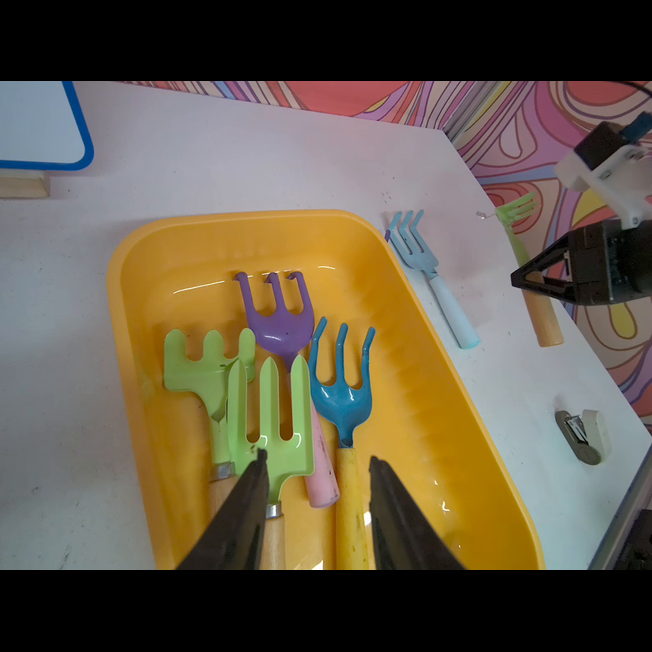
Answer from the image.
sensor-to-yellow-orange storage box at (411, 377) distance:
11.6 inches
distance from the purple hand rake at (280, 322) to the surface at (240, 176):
8.0 inches
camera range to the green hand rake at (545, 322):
12.3 inches
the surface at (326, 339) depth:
11.7 inches
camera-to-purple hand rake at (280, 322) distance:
10.4 inches
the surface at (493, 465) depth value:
9.7 inches
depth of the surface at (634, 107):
18.2 inches
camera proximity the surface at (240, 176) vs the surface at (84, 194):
The surface at (84, 194)
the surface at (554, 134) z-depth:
21.5 inches
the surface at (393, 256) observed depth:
11.7 inches
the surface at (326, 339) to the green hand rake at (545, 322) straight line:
9.6 inches
